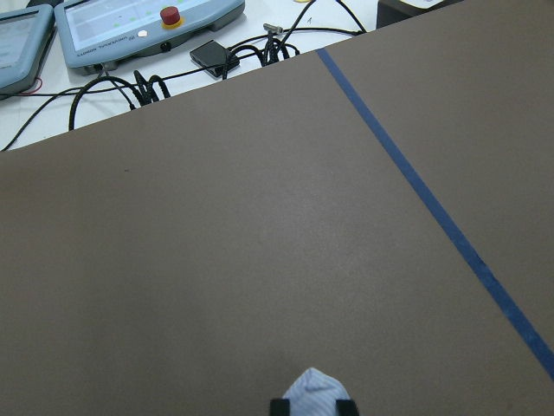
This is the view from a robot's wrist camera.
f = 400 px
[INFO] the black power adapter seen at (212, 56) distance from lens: 59.7 centimeters.
